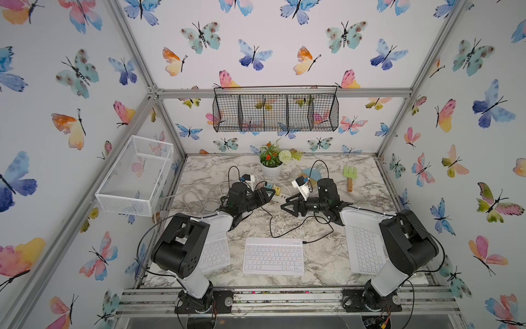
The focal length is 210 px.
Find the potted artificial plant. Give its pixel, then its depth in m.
(272, 159), 1.006 m
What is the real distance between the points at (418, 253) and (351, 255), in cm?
42.0
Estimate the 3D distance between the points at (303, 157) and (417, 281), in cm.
76.8
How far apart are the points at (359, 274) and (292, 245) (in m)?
0.284
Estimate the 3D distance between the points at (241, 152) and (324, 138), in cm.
50.5
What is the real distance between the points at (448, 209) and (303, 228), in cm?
57.3
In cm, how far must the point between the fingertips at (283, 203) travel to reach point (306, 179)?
14.8
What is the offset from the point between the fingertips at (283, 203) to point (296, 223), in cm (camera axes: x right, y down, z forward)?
6.9, 10.6, 9.7
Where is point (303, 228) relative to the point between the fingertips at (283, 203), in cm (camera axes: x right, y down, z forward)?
9.7, 12.3, 8.2
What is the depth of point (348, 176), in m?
1.128
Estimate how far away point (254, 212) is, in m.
0.990
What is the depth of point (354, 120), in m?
1.106
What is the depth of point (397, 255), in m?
0.482
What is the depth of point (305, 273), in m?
0.821
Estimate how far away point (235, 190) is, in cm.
72.6
